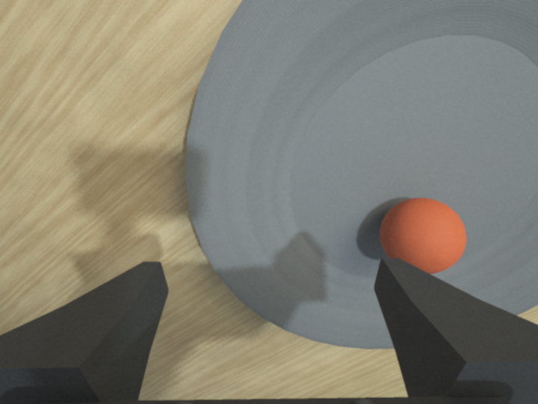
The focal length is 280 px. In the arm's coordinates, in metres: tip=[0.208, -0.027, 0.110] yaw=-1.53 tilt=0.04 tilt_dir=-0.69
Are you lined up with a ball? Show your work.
Ball: at (424, 234)
Spot straight below the gripper: (267, 198)
Offset right in the image: about 0.073 m
Offset up in the image: about -0.005 m
Image right, in the arm's axes = (cos(yaw), sin(yaw)) = (cos(-1.53), sin(-1.53)) = (0.041, -0.999)
Image up, in the arm's axes = (-sin(yaw), cos(yaw)) = (0.999, 0.041)
Move = offset right * image right + offset up * image up = 0.073 * (0.041, -0.999) + (-0.005) * (0.999, 0.041) = (-0.002, -0.073) m
New position = tip + move = (0.208, -0.027) + (-0.002, -0.073) = (0.206, -0.100) m
Distance to move = sqrt((-0.002)^2 + (-0.073)^2) = 0.073 m
Lined up (within 0.02 m)? 0.073 >= 0.02, so no
